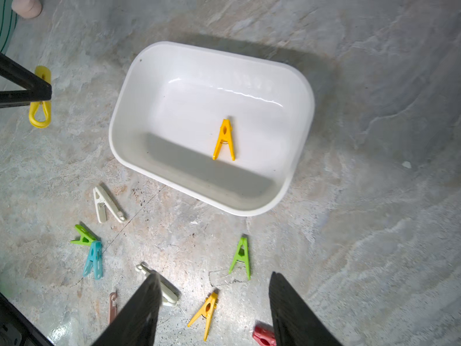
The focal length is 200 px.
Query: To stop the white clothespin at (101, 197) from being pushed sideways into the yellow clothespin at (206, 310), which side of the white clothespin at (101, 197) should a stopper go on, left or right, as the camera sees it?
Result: Right
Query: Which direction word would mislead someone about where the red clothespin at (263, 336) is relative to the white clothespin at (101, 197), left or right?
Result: Left
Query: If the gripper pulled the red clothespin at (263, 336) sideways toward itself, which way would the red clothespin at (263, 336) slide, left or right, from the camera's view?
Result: Left
